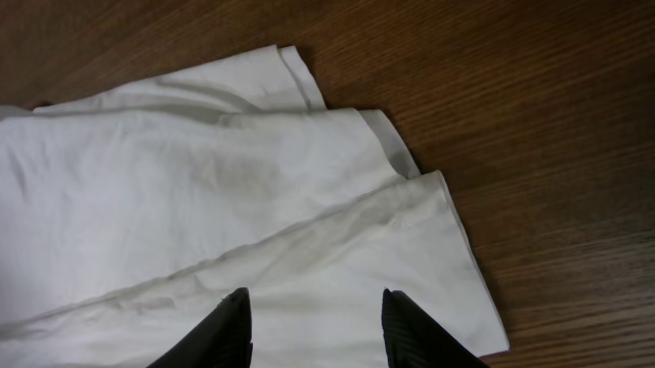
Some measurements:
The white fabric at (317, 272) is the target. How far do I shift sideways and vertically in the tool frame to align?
left: 0.5 cm, down: 7.5 cm
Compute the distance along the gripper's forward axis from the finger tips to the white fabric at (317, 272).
10.5 cm
